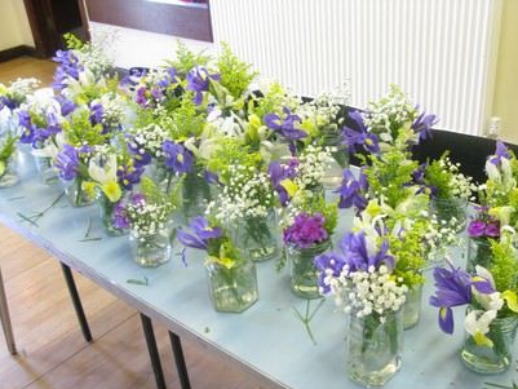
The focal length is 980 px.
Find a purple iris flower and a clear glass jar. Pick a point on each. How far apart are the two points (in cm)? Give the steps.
Purple iris flower: pixel (450, 295), depth: about 132.3 cm
Clear glass jar: pixel (375, 348), depth: about 133.0 cm
Offset in the image plane: about 12.5 cm
Depth offset = 133.0 - 132.3 = 0.7 cm
Distance = sqrt(offset in the image plane^2 + depth offset^2) = sqrt(12.5^2 + 0.7^2) = 12.5 cm
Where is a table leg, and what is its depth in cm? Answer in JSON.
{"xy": [182, 372], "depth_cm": 205.6}
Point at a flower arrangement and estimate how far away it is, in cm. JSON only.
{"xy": [492, 301], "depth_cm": 128.4}
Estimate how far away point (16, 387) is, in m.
2.262
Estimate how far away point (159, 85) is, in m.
2.039
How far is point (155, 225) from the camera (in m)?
1.616
